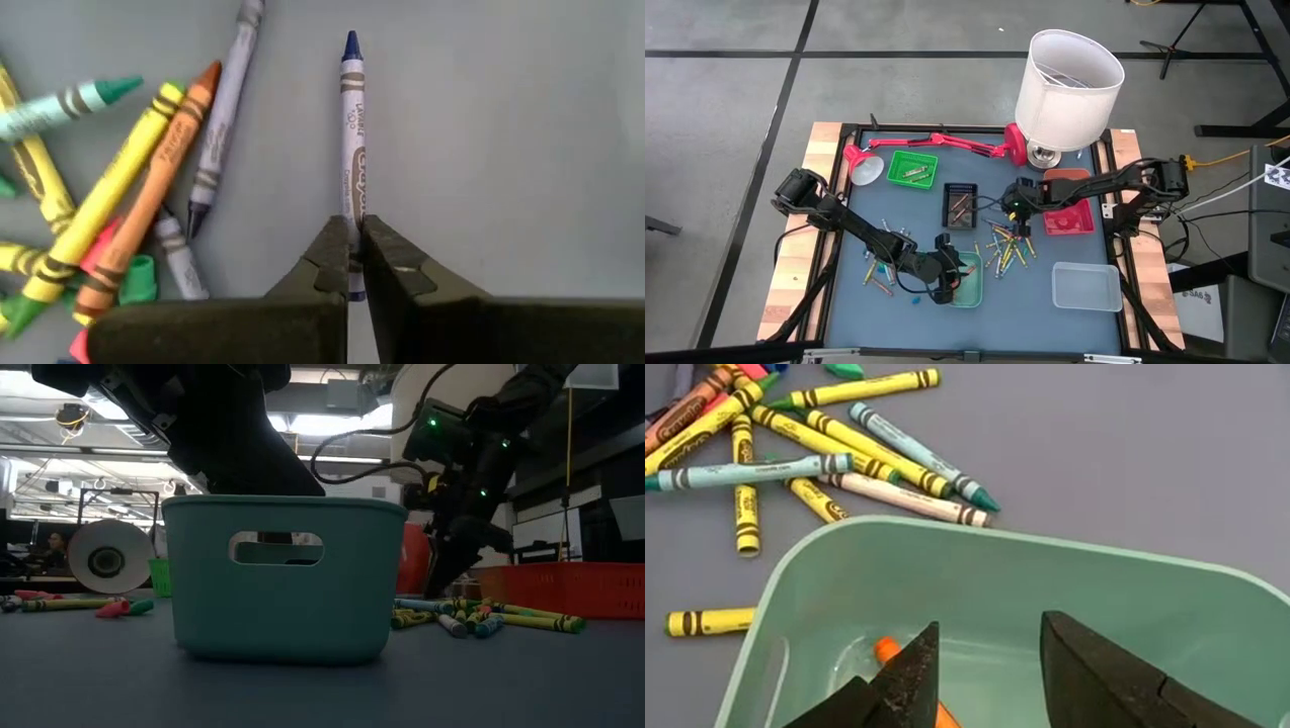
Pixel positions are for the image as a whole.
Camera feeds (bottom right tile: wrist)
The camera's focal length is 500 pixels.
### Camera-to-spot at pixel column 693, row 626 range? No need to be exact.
17 centimeters

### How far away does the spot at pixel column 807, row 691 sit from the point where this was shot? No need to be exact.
16 centimeters

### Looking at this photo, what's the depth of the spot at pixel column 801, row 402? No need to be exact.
24 centimeters

